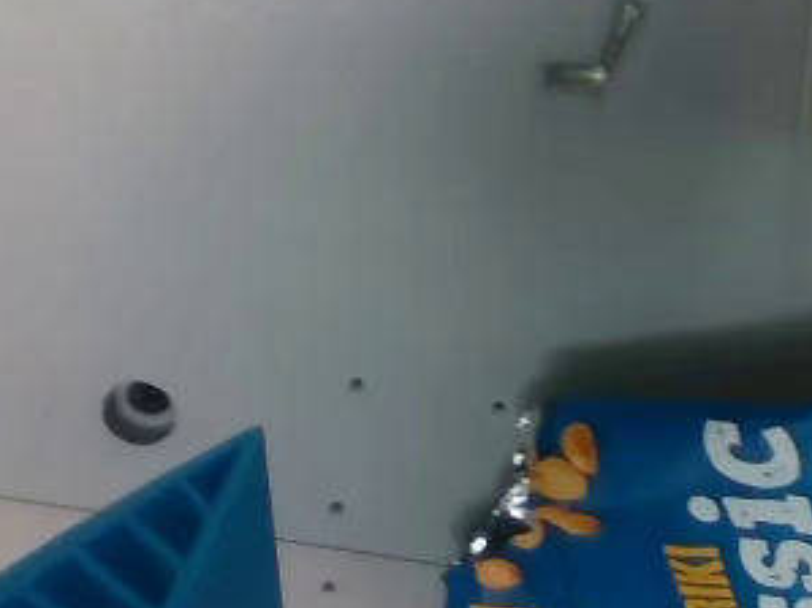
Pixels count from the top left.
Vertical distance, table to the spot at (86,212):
0 millimeters.
